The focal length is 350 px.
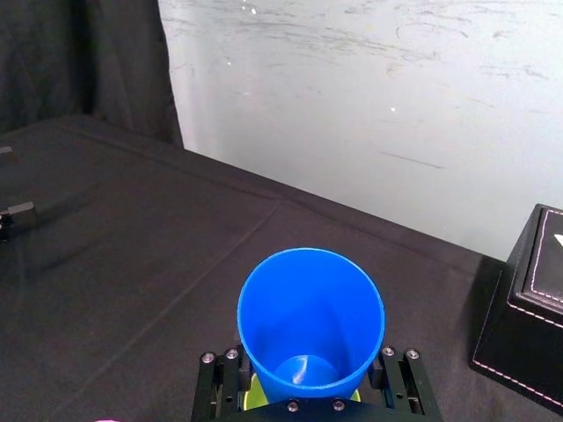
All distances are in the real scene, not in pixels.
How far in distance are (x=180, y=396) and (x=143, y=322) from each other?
8.8 cm

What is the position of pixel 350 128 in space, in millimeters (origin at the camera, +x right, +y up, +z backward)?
(133, 178, -703)

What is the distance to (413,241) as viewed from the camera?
410 mm

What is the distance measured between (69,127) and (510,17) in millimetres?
788

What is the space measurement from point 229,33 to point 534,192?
2.215ft

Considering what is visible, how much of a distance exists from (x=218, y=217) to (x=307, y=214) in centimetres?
11.6

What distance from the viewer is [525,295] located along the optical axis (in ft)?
0.743

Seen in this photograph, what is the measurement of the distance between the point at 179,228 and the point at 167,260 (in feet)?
0.190

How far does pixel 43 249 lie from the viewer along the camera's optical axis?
0.412m

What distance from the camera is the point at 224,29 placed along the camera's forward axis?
76.4cm

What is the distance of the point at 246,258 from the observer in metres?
0.395

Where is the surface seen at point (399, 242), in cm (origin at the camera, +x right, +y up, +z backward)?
(13.6, -3.0, -40.9)

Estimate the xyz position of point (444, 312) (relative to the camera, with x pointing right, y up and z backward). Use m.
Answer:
(0.153, -0.092, -0.331)

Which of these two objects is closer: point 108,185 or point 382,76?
point 108,185

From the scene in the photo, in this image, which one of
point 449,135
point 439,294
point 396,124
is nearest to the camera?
point 439,294

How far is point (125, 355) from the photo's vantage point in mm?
302

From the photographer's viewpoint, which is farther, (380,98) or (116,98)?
(116,98)

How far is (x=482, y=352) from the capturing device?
0.885 feet

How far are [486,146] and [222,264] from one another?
0.473 metres

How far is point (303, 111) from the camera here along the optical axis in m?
0.750

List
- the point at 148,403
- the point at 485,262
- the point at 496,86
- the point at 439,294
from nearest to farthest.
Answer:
the point at 148,403
the point at 439,294
the point at 485,262
the point at 496,86

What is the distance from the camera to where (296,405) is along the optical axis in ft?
0.395

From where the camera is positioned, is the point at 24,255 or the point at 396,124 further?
the point at 396,124
